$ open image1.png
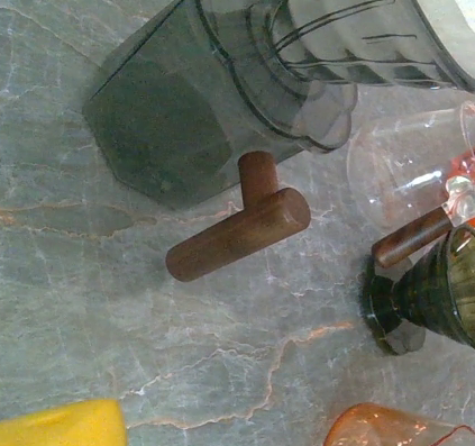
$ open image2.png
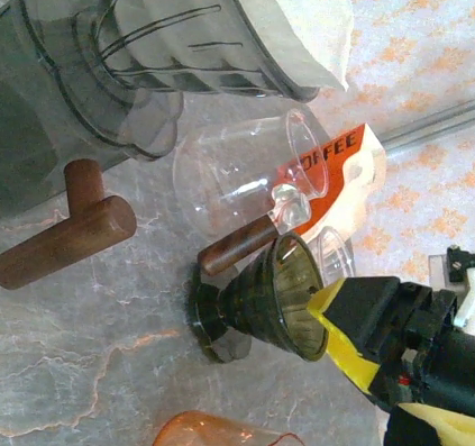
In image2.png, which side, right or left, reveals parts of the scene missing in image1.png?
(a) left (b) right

(b) right

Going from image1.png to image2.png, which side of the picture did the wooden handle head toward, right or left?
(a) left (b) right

(a) left

